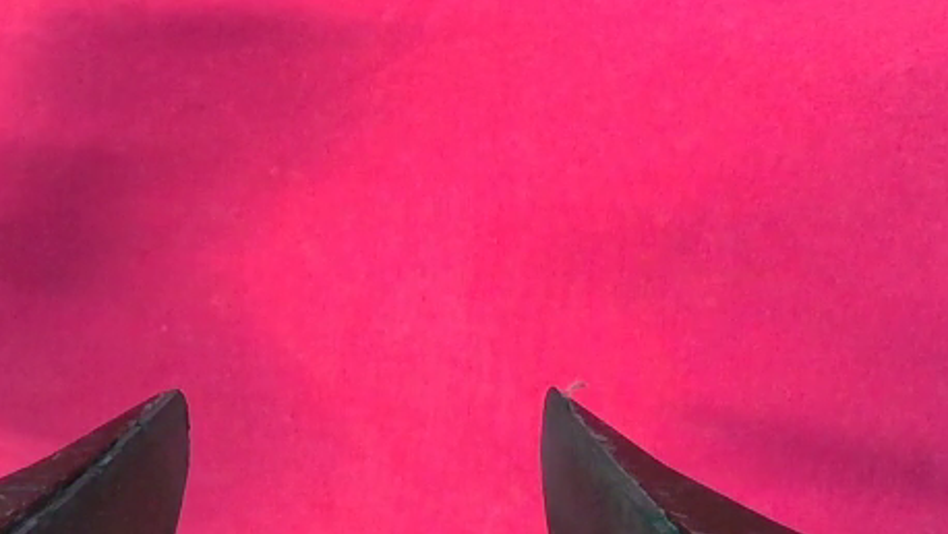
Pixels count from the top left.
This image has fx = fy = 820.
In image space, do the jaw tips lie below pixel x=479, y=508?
No.
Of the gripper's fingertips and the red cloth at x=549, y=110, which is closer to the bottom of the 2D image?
The gripper's fingertips.
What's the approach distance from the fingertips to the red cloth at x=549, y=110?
0.112 meters.
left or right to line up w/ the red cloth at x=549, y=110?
Right.
